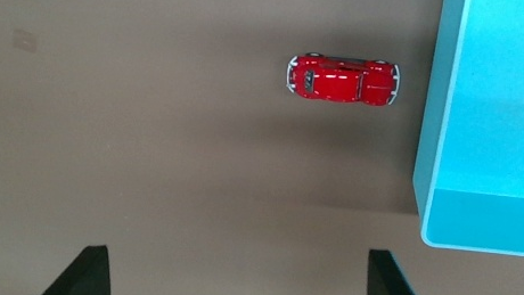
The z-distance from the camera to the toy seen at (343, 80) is 431 mm.
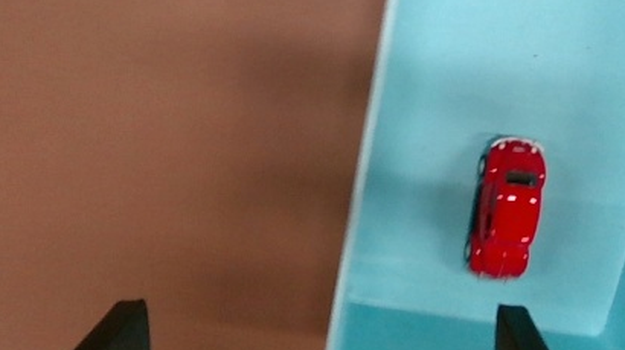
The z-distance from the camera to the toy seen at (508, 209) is 424 mm.
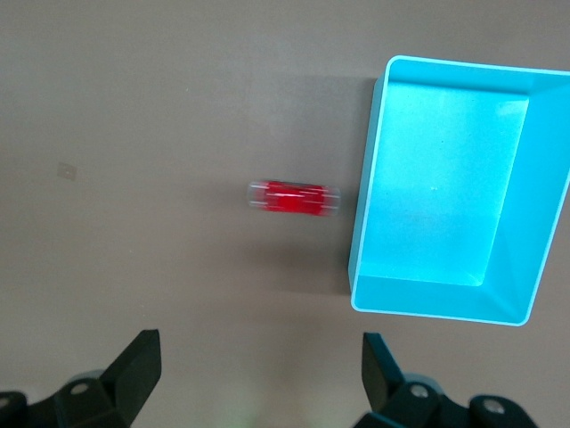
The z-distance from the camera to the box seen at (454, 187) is 522 mm.
